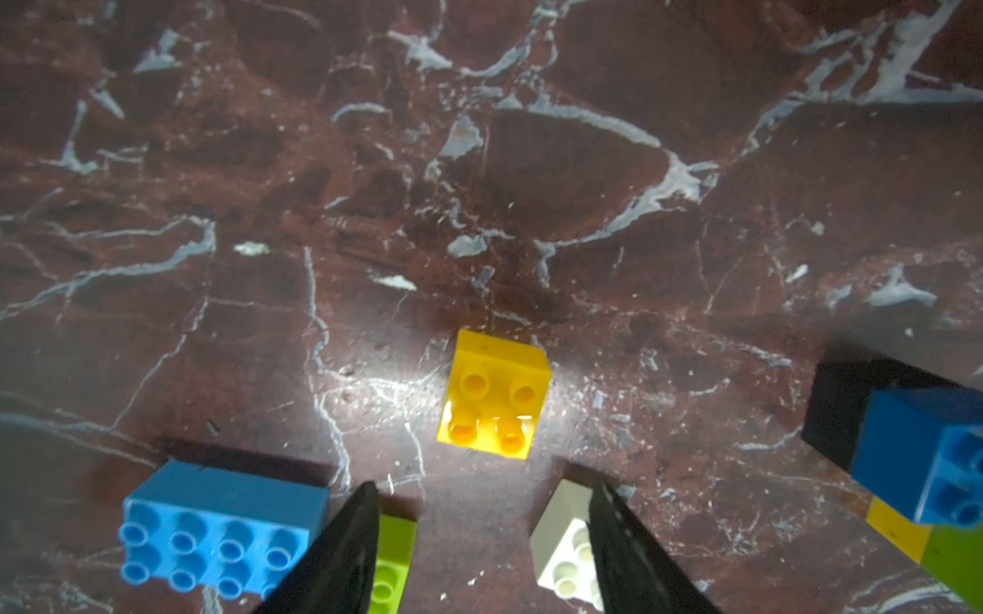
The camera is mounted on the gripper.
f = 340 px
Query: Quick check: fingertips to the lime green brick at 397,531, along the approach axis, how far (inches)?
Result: 0.9
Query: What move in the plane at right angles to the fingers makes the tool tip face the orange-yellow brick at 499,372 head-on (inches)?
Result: 0.2 right / 0.8 up
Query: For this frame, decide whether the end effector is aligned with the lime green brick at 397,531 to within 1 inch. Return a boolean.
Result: False
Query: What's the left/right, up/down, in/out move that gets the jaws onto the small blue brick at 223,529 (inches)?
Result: 3.7 left / 1.4 down / 0.5 forward
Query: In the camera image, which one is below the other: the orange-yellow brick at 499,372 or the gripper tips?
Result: The gripper tips
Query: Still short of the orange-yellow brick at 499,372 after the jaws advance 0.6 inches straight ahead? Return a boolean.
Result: True
